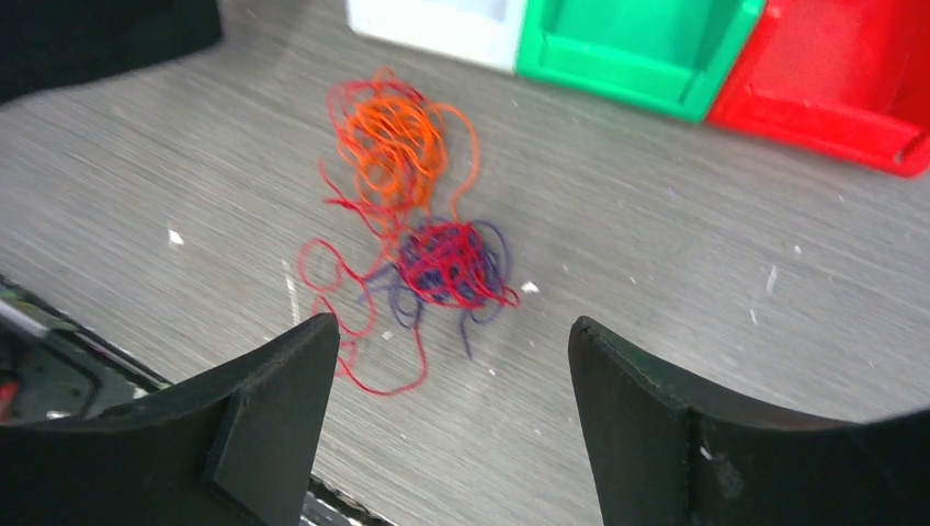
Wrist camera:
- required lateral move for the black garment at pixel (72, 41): Left
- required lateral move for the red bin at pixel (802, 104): Right
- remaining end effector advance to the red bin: 15.7 centimeters
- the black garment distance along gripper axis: 17.0 centimeters
